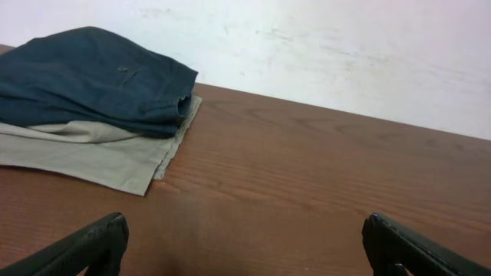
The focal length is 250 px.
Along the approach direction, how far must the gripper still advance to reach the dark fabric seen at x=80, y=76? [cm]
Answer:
25.8 centimetres.
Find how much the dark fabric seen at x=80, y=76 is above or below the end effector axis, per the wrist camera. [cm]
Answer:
Up 0.3 centimetres.
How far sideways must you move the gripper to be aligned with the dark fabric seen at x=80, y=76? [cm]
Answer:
Left 22.0 centimetres.
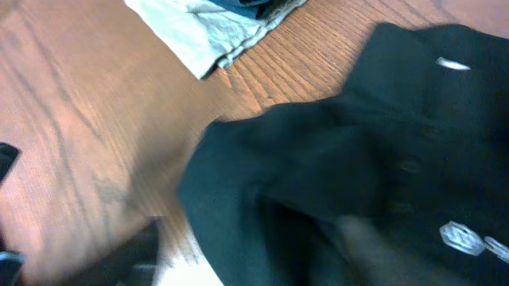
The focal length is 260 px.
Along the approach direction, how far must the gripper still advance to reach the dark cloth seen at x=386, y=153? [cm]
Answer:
14.3 centimetres.
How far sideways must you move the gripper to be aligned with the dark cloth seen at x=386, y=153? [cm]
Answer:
Right 12.4 centimetres.
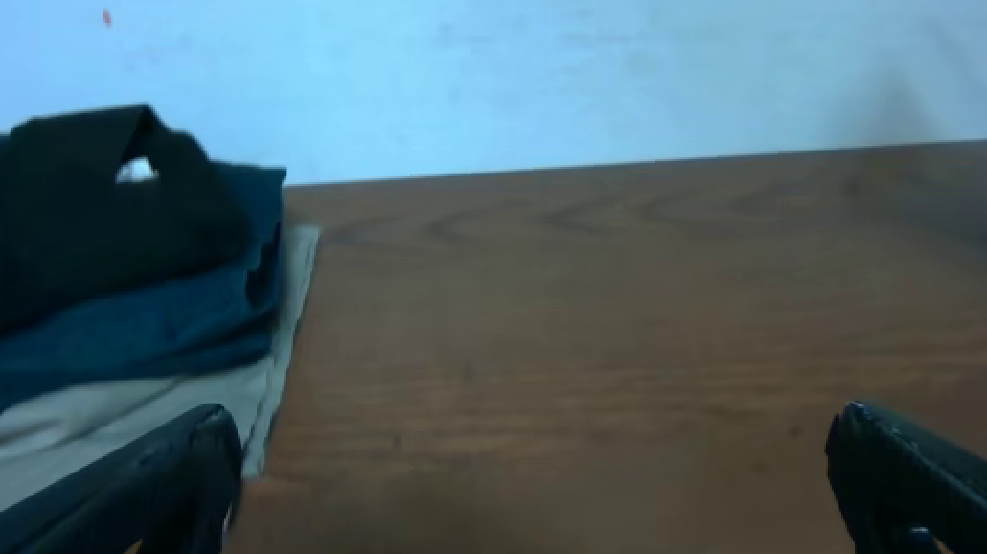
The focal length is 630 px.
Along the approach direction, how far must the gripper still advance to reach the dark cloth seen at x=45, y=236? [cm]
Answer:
24.0 centimetres.
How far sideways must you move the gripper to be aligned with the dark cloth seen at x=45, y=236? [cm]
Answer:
Left 28.2 centimetres.
